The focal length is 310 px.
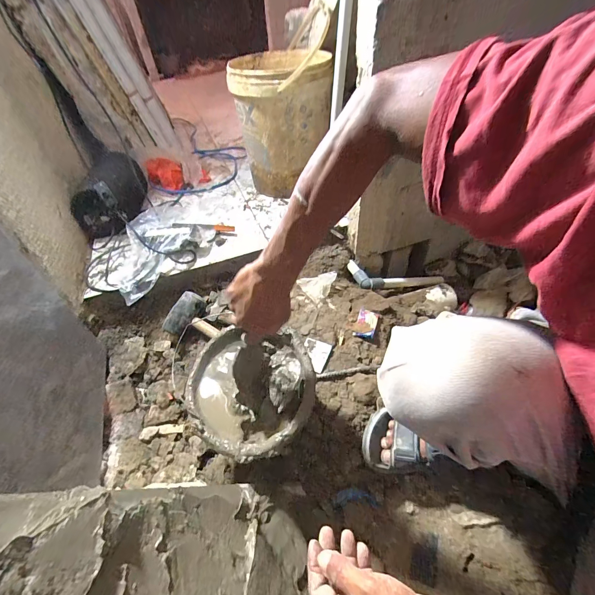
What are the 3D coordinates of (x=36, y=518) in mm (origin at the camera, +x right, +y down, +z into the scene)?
(-220, 187, 262)

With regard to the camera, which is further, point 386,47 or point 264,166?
point 264,166

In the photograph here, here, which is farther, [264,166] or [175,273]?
[264,166]

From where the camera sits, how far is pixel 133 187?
1008 mm

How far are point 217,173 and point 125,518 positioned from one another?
3.970ft

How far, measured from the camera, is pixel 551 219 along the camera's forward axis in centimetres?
21.2

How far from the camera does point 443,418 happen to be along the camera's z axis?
0.792 ft

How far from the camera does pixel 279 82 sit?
31.63 inches

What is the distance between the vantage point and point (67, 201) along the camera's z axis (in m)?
0.900

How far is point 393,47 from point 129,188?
844 mm

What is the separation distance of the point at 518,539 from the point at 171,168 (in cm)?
136.7

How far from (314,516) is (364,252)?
26.26 inches

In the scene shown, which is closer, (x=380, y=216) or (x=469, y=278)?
(x=380, y=216)

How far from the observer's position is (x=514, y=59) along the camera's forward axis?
0.703 feet

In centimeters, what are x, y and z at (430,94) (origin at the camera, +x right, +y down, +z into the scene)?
(11.3, -17.2, 26.3)

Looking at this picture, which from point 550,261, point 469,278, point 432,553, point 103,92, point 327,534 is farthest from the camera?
point 103,92

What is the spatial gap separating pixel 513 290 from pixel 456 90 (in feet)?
2.953

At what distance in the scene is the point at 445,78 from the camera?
0.246m

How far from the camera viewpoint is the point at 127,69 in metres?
1.097

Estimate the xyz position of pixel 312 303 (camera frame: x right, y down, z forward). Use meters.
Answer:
(0.040, 0.016, 0.812)

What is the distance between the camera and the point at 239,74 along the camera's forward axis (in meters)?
0.834

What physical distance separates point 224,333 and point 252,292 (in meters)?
0.238

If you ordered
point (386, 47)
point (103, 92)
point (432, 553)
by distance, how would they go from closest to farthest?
point (432, 553), point (386, 47), point (103, 92)
